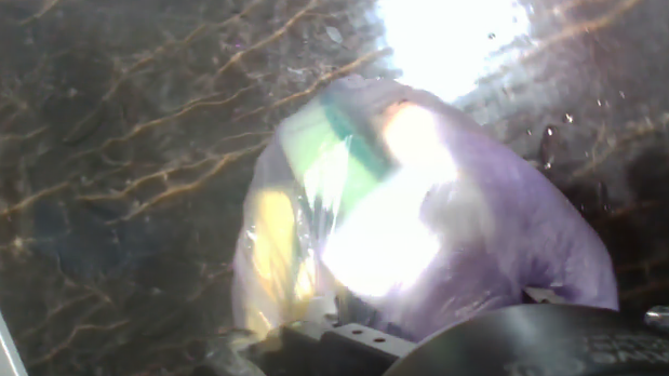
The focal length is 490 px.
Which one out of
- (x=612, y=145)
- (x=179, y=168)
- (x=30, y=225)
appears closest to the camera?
(x=612, y=145)

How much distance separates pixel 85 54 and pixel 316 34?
0.513ft

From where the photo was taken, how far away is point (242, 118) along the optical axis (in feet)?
1.016

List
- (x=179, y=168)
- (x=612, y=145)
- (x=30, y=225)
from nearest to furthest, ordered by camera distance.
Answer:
(x=612, y=145) < (x=179, y=168) < (x=30, y=225)

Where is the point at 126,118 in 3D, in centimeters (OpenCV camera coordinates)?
(-13.7, -4.6, 32.7)

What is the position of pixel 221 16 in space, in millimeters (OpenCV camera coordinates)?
(-70, -105, 303)

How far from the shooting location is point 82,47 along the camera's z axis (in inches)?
12.80

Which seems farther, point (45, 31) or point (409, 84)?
point (45, 31)

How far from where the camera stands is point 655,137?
263mm

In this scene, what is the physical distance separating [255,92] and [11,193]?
0.655 feet

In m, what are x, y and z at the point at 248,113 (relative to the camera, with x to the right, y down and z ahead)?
(-0.054, -0.047, 0.309)

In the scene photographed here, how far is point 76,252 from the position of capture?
1.150ft

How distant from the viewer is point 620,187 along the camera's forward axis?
0.270 m

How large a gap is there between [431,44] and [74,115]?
240 mm

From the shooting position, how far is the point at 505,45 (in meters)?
0.272

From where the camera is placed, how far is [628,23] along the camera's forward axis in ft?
0.845

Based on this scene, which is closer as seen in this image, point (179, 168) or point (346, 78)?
point (346, 78)

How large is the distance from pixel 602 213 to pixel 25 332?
40.6 cm

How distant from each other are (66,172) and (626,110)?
0.353m

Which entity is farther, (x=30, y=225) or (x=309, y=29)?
(x=30, y=225)

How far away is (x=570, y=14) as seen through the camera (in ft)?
0.862

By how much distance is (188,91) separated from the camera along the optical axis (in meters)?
0.315

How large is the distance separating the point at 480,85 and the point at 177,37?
18.8 centimetres
